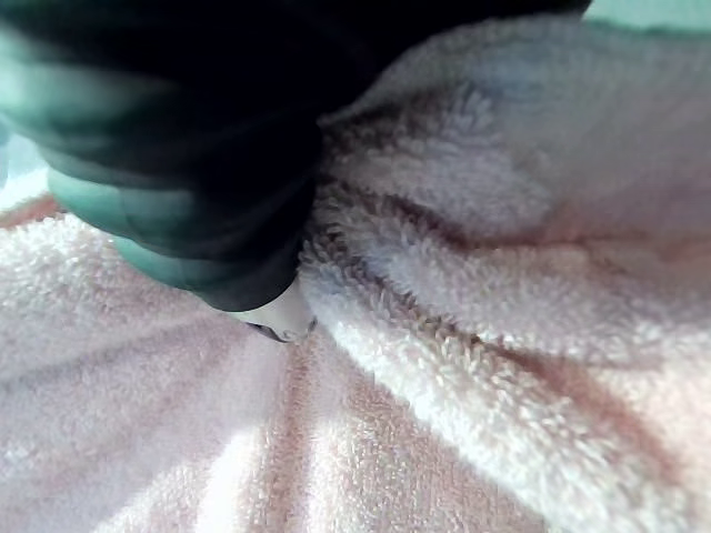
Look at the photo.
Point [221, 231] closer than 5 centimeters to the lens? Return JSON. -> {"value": false}
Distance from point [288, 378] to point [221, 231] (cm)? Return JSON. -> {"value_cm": 5.8}
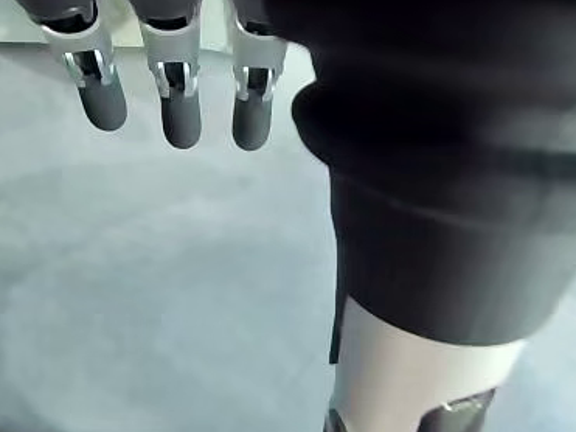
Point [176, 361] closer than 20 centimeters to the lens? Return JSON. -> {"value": true}
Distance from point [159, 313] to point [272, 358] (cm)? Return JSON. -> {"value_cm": 3.8}
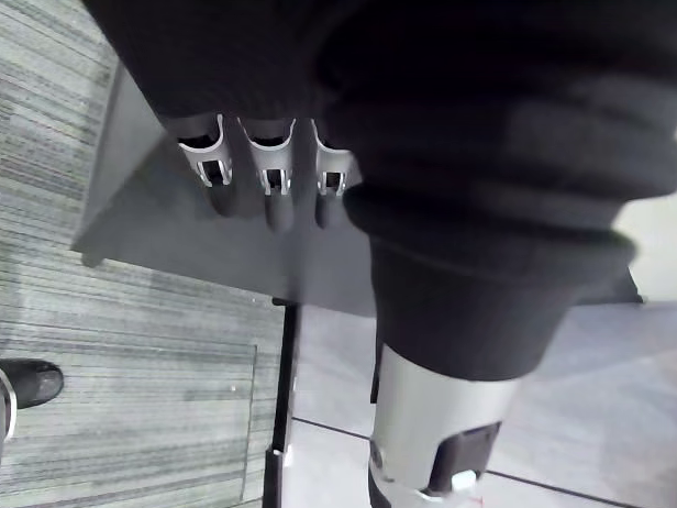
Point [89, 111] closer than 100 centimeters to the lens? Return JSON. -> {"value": true}
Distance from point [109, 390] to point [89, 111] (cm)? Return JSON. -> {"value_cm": 45.2}
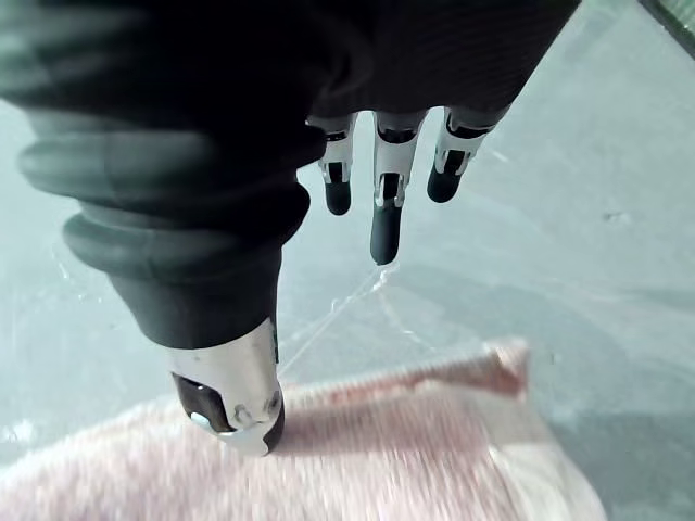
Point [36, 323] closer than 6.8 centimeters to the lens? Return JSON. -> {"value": false}
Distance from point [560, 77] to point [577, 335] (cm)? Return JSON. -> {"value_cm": 31.3}
